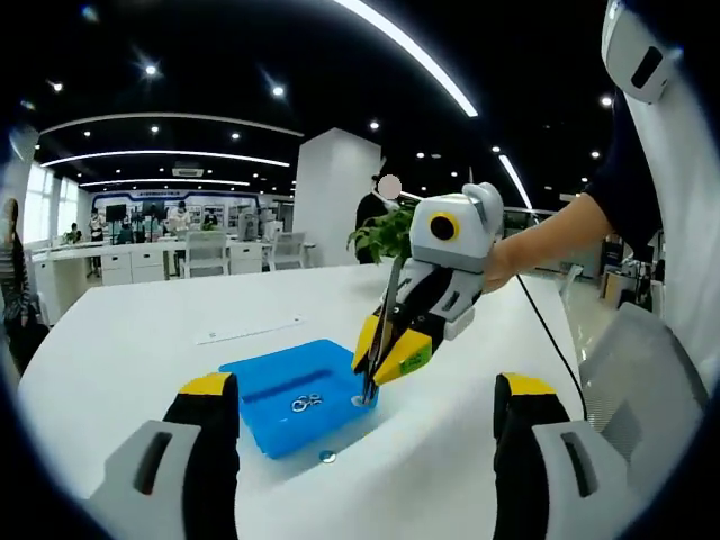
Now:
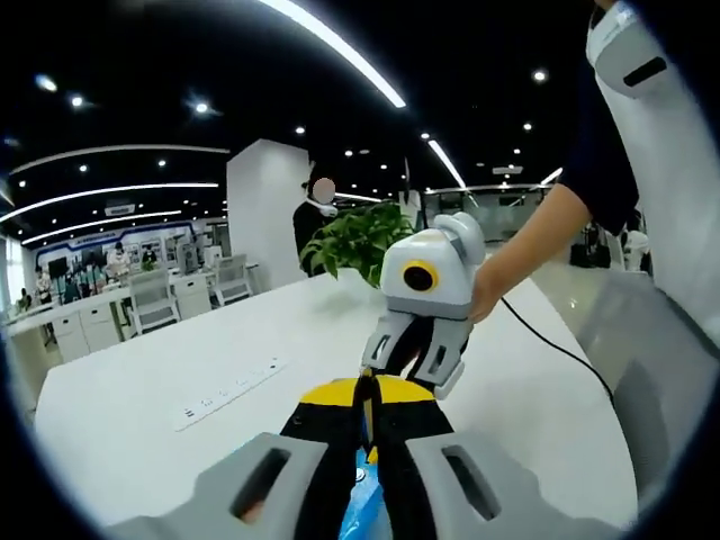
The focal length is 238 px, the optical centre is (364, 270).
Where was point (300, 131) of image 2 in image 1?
[375, 126]
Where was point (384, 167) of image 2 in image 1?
[454, 174]
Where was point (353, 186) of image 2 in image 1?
[423, 188]
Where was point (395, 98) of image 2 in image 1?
[468, 108]
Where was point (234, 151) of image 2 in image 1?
[308, 135]
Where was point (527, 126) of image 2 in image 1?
[594, 154]
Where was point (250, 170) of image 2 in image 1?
[321, 155]
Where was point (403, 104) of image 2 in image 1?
[476, 114]
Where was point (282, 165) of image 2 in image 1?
[354, 156]
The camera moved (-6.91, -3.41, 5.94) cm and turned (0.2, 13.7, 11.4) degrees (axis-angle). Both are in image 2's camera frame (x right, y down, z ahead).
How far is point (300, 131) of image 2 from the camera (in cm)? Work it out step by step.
Match in image 1: (375, 126)
Lens distortion: too large to triangulate
Depth ≈ 324.0 cm
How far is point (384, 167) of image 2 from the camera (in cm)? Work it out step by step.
Match in image 1: (454, 174)
Lens distortion: too large to triangulate
Depth ≈ 503.1 cm
